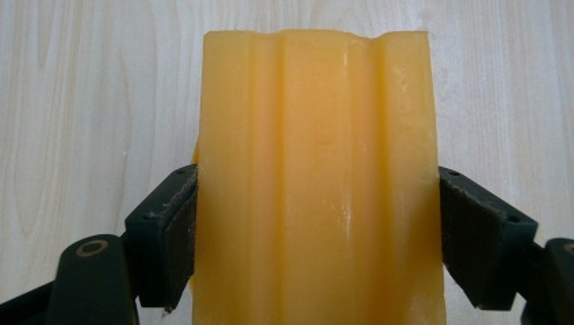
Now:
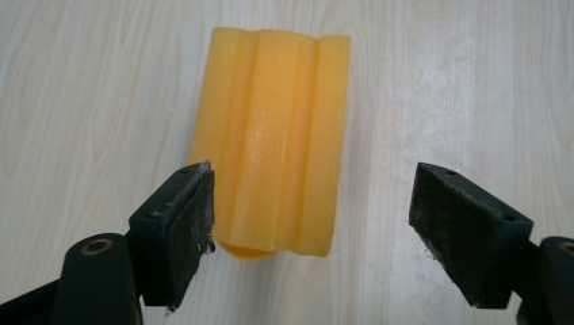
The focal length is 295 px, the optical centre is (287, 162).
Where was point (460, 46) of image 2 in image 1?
[490, 34]
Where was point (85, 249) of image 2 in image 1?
on the gripper
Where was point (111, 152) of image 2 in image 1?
[47, 221]
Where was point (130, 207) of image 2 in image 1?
hidden
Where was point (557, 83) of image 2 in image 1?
out of view
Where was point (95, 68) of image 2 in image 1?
[6, 103]
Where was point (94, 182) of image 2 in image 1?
[27, 266]
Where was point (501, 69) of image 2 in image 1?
[541, 60]
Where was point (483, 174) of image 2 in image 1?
[534, 194]
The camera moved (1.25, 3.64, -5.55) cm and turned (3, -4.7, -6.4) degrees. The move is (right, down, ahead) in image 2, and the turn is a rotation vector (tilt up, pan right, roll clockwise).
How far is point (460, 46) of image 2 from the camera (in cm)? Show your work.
Same point in image 1: (490, 34)
Lens distortion: small
Corrected for the turn = (490, 34) rotated by (-3, 4.7, 6.4) degrees = (536, 70)
Disparity in x = 536 − 460 = 76 px
Pixels from centre = 536 − 287 = 249 px
Depth = (focal length × move right − pixels from centre × move ahead) ÷ disparity = (295 × 1.25 − 249 × (-5.55)) ÷ 76 = (368.75 − (-1381.95)) ÷ 76 = 1750.7 ÷ 76 = 23.0 cm
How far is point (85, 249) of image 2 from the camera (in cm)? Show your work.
Same point in image 1: it moves with the camera, so can't triangulate
Estimated depth ≈ 6.3 cm
